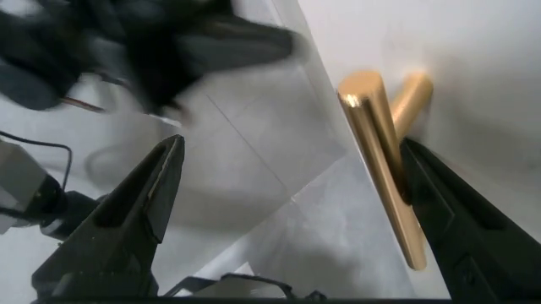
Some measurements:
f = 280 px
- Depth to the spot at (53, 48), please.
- 21.5 centimeters
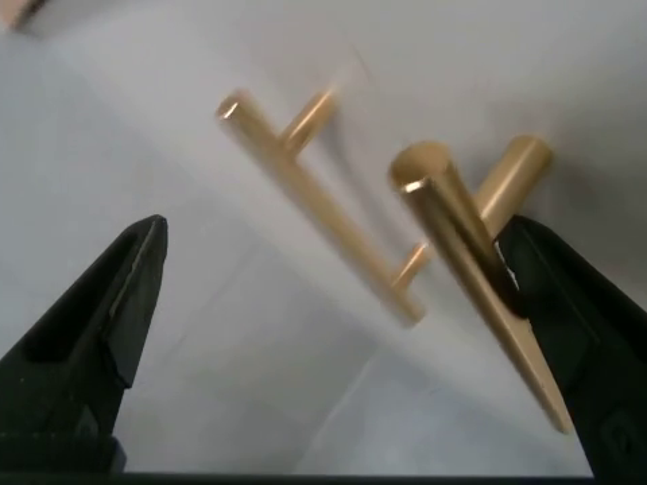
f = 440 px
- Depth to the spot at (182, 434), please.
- 67.6 centimeters
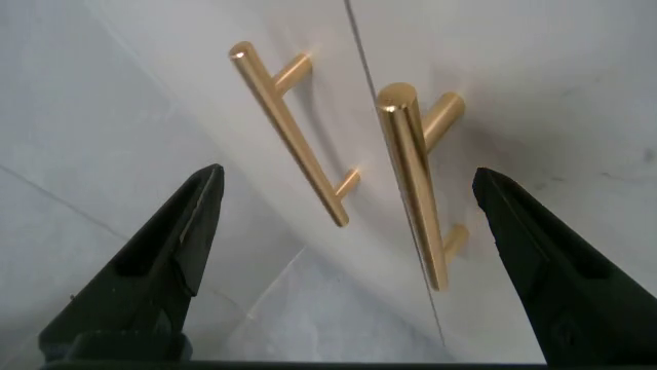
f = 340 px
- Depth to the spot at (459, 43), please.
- 13.7 centimeters
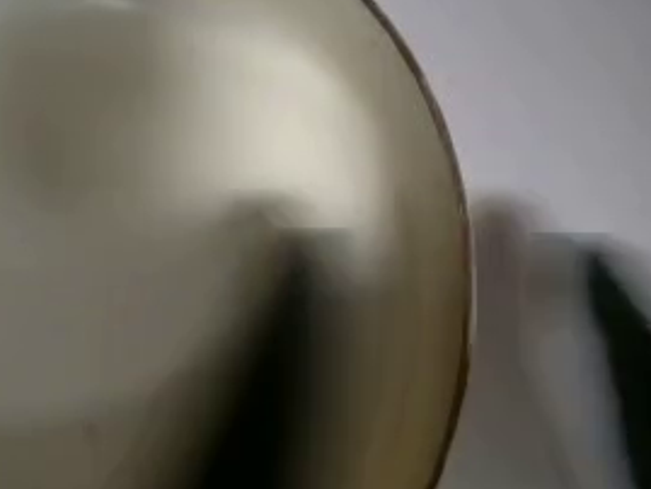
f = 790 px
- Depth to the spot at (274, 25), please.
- 15.6 centimeters
